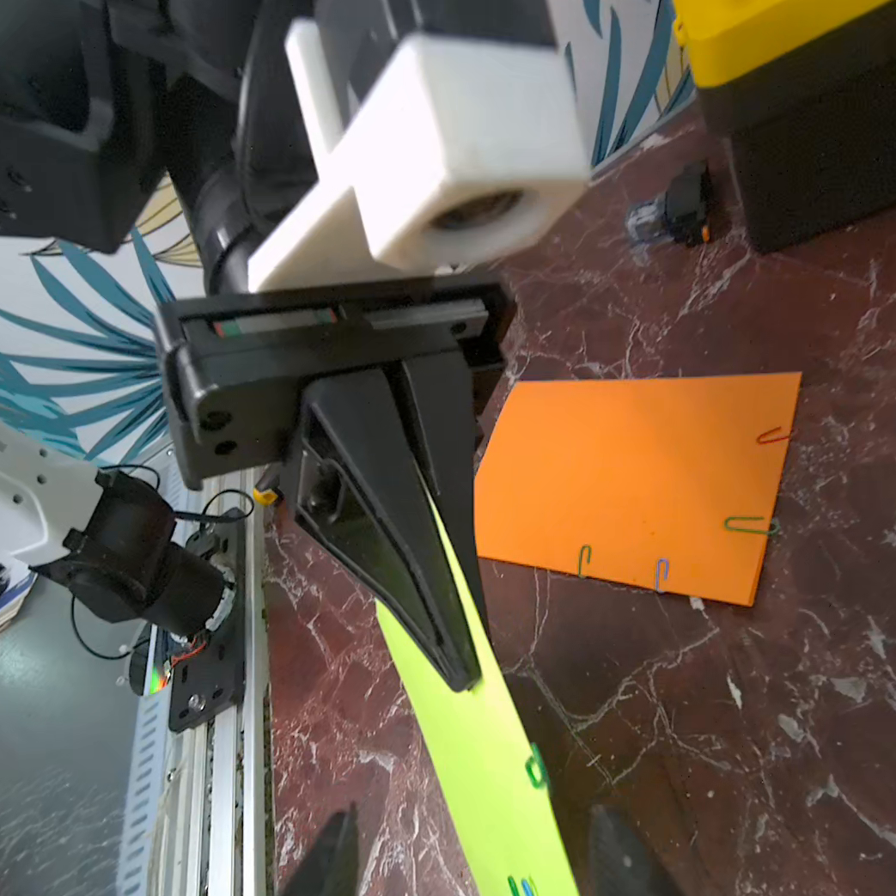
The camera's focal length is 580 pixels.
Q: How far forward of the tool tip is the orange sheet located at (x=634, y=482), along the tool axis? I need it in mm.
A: 284mm in the pointing direction.
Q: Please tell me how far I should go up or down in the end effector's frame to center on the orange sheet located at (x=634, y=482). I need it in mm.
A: It's 67mm down in the gripper's frame.
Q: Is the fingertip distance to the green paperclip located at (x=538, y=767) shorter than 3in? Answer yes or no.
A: yes
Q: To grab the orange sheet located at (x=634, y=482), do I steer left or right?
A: Easy: right.
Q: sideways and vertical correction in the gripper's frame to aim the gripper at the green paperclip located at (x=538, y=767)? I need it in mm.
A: It's 15mm right and 25mm down.
